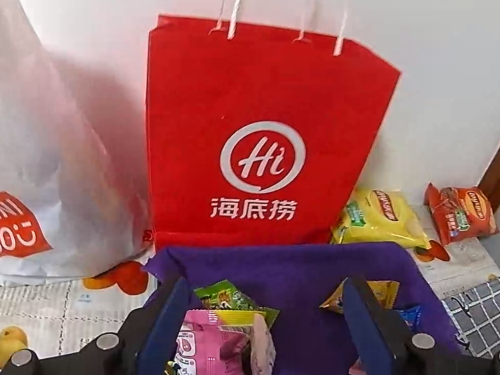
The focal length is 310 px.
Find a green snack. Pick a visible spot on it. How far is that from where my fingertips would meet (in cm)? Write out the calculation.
Where the fingertips would meet: pixel (264, 281), depth ≈ 13.1 cm
Green snack: pixel (220, 295), depth ≈ 28.6 cm
Forward = object depth - fingertip depth = 28.6 - 13.1 = 15.5 cm
Right of the fingertips ≈ -4.1 cm
Down from the fingertips ≈ 5.6 cm
Straight-line distance = sqrt(forward^2 + right^2 + down^2) = sqrt(15.5^2 + (-4.1)^2 + 5.6^2) = 17.0 cm
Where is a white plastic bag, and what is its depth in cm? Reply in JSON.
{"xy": [5, 164], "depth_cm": 18.3}
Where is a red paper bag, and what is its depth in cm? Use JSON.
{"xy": [263, 125], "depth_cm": 27.8}
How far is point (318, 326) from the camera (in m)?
0.331
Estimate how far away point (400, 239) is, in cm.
44.6
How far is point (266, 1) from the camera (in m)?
0.292
